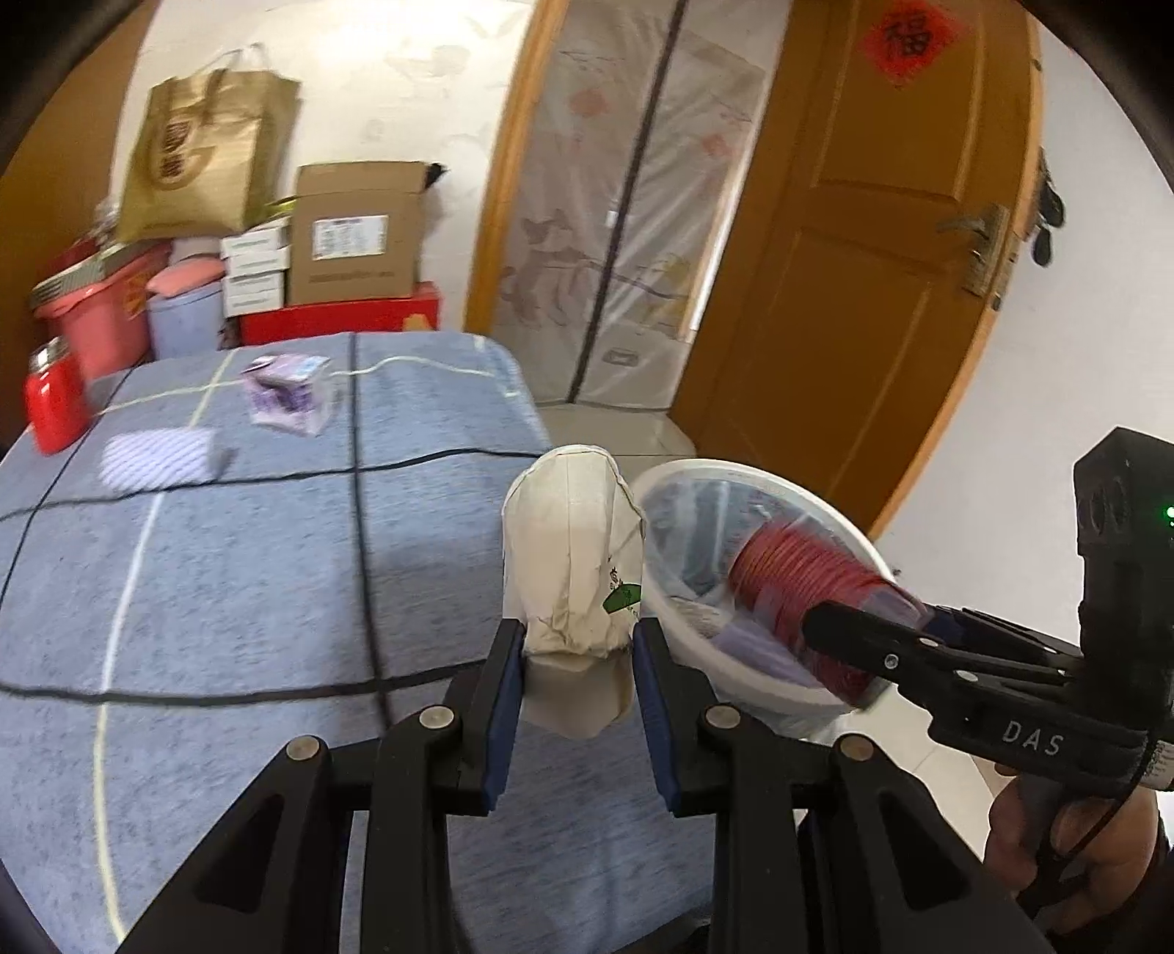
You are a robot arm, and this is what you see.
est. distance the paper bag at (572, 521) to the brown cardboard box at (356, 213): 79 centimetres
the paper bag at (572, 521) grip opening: 4 centimetres
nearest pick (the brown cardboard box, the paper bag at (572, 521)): the paper bag
